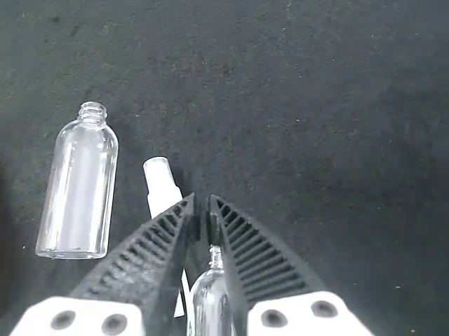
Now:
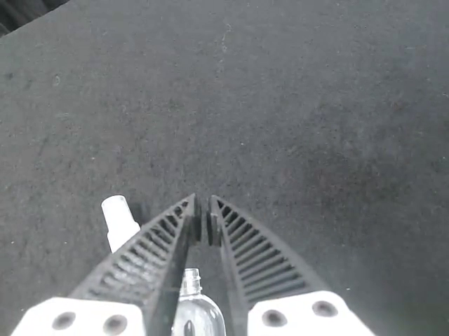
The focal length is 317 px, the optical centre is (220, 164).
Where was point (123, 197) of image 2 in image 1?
[166, 160]
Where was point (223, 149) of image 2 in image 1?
[276, 124]
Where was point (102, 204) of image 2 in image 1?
[143, 164]
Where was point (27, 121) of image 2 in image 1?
[70, 69]
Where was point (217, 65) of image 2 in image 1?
[278, 33]
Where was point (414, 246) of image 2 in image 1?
out of view
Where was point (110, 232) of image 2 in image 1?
[150, 194]
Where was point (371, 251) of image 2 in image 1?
[429, 252]
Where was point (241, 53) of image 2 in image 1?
[307, 23]
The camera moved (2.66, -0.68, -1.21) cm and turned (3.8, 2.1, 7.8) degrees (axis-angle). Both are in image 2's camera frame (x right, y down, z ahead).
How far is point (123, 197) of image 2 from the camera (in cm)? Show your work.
In image 1: (166, 160)
Lens distortion: small
Without the rotation = (166, 160) rotated by (-3.8, -2.1, -7.8) degrees = (155, 189)
Shift in x = 155 - 123 = 32 px
Pixels from centre = 155 - 220 = -65 px
Depth = (focal length * move right - pixels from centre * move ahead) / shift = (317 * 2.66 - (-65) * (-1.21)) / 32 = (843.22 - 78.65) / 32 = 764.57 / 32 = 23.9 cm
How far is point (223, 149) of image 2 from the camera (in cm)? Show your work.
In image 1: (276, 124)
Lens distortion: small
Without the rotation = (276, 124) rotated by (-3.8, -2.1, -7.8) degrees = (259, 139)
Shift in x = 259 - 223 = 36 px
Pixels from centre = 259 - 220 = 39 px
Depth = (focal length * move right - pixels from centre * move ahead) / shift = (317 * 2.66 - 39 * (-1.21)) / 36 = (843.22 - (-47.19)) / 36 = 890.41 / 36 = 24.7 cm
